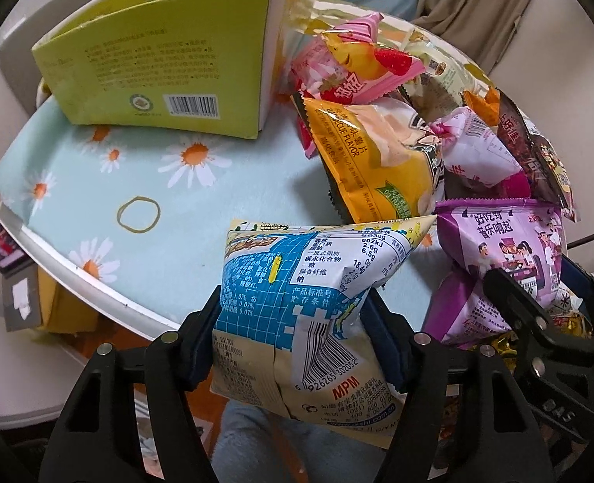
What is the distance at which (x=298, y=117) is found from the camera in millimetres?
186

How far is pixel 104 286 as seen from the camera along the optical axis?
12.7cm

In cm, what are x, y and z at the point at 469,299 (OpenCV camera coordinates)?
(10.6, 3.7, 11.7)

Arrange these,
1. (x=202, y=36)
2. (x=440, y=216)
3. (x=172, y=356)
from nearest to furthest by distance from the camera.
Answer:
(x=172, y=356) → (x=202, y=36) → (x=440, y=216)

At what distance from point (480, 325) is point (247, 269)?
13.8cm

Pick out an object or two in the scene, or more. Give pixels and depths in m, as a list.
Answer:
- round desk (115, 302): 0.123 m
- pale blue daisy-print cloth (205, 193): 0.164 m

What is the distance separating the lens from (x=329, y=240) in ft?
0.283

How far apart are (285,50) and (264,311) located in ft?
0.639

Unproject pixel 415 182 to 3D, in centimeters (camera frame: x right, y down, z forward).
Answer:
(6.5, -3.2, 11.8)

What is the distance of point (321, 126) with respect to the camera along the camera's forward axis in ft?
0.362

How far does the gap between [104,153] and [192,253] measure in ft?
0.487

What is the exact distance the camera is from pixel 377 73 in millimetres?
121

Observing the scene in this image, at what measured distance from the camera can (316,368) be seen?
7.5 cm

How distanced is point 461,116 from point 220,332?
0.216m

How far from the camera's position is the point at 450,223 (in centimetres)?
11.9

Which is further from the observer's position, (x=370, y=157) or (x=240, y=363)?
(x=370, y=157)

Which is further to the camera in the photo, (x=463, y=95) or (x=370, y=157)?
(x=463, y=95)

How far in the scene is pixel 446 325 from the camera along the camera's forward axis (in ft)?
0.410
